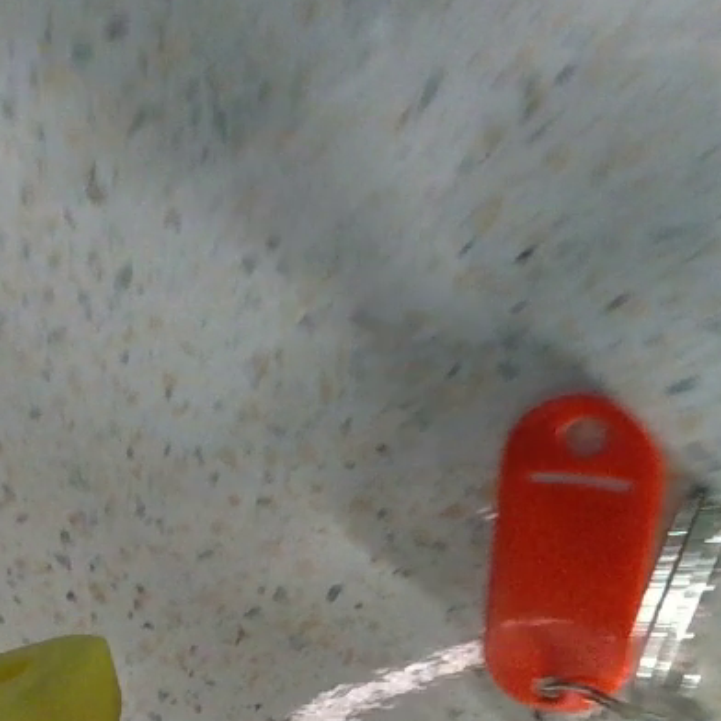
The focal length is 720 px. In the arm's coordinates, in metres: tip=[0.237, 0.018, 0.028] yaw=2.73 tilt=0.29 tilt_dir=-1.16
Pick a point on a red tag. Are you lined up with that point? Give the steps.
Red tag: pixel (580, 497)
Spot straight below the gripper: (458, 595)
Offset right in the image ≈ 0.018 m
Offset up in the image ≈ 0.020 m
Image right, in the arm's axes = (cos(yaw), sin(yaw)) = (cos(2.73), sin(2.73)) = (-0.916, 0.400)
Image up, in the arm's axes = (-sin(yaw), cos(yaw)) = (-0.400, -0.916)
Move = offset right × image right + offset up × image up = 0.018 × (-0.916, 0.400) + 0.020 × (-0.400, -0.916) = (-0.024, -0.011) m
New position = tip + move = (0.237, 0.018) + (-0.024, -0.011) = (0.213, 0.007) m
Distance to move = √((-0.024)² + (-0.011)²) = 0.026 m
Lined up (within 0.02 m)? 0.026 ≥ 0.02, so no
